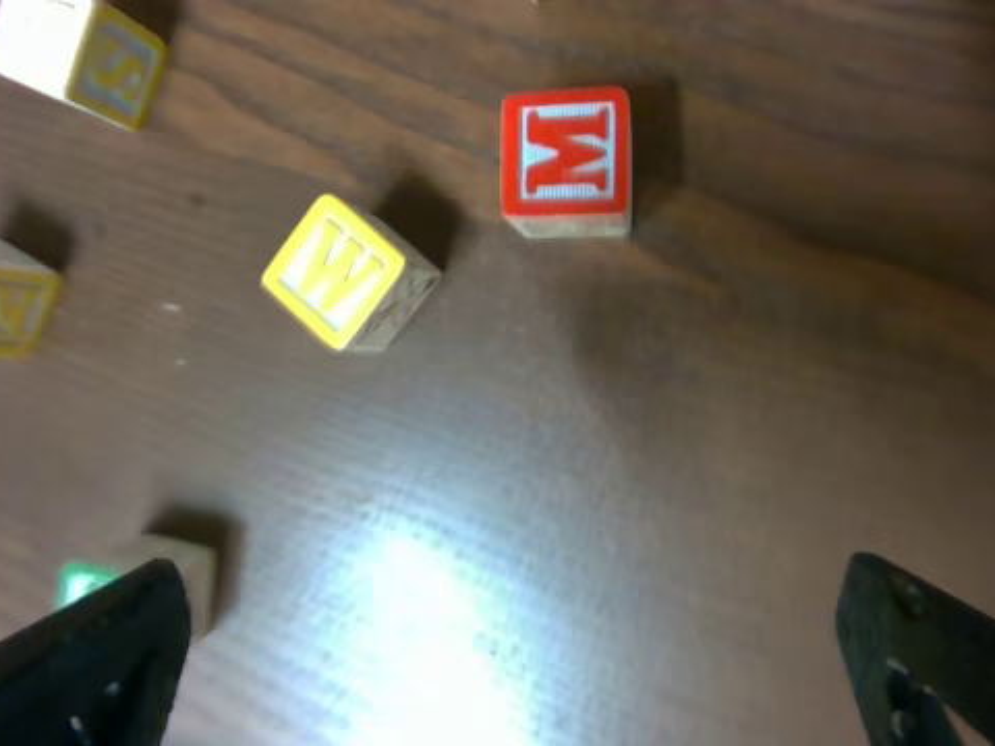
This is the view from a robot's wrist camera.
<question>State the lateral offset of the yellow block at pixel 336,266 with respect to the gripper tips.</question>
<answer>Left: 4.2 centimetres.</answer>
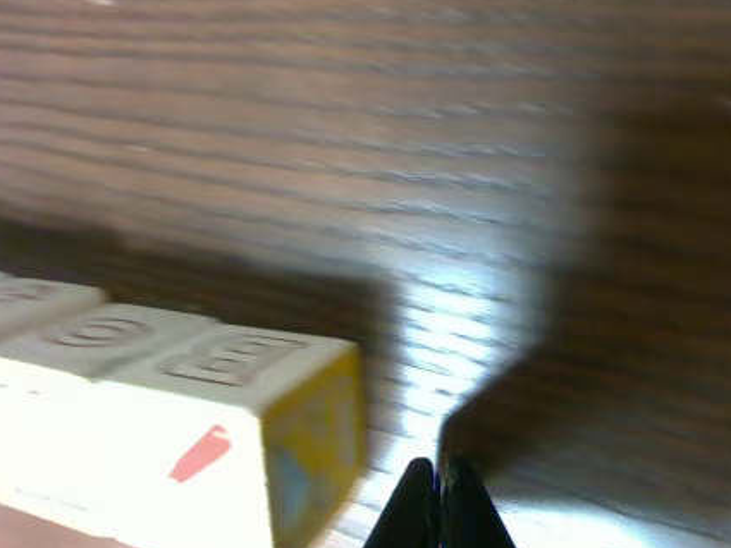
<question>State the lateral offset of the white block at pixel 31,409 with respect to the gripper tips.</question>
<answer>Left: 6.6 centimetres.</answer>
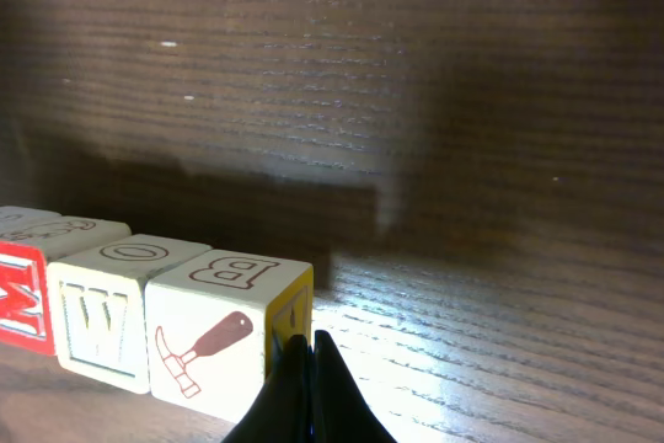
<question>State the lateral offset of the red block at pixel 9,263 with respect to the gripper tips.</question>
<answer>Left: 7.7 centimetres.</answer>
